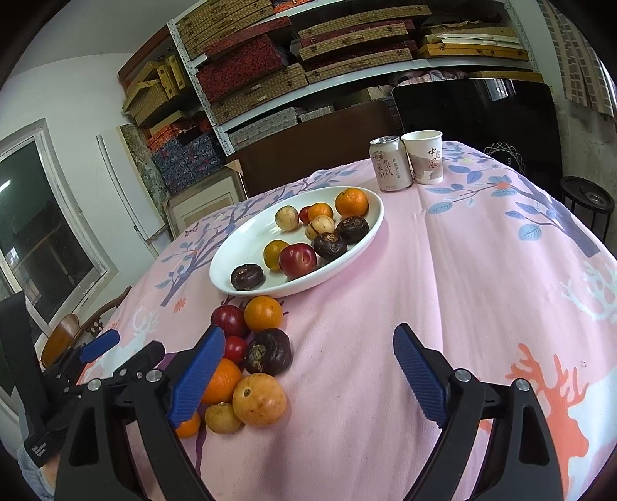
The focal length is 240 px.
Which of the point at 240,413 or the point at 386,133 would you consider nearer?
the point at 240,413

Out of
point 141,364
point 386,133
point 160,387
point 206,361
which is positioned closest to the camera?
point 160,387

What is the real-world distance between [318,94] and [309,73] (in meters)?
0.201

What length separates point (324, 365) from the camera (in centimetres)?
17.8

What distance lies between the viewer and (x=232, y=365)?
0.573 ft

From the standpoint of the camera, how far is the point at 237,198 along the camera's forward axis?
1232 millimetres

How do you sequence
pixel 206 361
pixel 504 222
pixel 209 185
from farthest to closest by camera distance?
pixel 209 185
pixel 504 222
pixel 206 361

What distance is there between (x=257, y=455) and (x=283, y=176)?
120.7 cm

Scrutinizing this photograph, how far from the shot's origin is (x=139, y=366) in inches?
4.94

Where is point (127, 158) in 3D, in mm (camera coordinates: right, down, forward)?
(-1196, -684, 1104)

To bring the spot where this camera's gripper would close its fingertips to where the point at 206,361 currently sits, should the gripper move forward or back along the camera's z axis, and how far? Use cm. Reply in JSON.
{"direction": "back", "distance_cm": 4.0}

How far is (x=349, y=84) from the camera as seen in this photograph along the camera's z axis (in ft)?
3.240

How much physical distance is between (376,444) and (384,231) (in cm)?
24.6

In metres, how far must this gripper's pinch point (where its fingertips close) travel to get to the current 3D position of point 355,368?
0.066

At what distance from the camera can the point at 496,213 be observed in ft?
0.702

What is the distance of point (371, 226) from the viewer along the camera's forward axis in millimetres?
286

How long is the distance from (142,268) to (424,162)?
1.540 metres

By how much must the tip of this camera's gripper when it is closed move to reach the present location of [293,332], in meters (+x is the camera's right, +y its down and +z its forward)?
(-0.017, 0.030, 0.090)

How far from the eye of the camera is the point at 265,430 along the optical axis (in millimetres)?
145

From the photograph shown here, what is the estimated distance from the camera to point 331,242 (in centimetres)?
25.6

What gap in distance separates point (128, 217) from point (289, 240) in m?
1.384

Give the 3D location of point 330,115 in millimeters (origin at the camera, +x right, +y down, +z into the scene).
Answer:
(98, -709, 980)

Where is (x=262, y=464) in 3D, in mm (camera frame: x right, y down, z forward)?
(-34, 144, 121)

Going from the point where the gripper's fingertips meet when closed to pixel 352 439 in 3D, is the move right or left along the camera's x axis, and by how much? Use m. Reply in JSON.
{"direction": "right", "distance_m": 0.026}

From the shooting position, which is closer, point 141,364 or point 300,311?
point 141,364

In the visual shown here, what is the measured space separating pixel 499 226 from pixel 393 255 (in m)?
0.132

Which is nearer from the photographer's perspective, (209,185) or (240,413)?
(240,413)
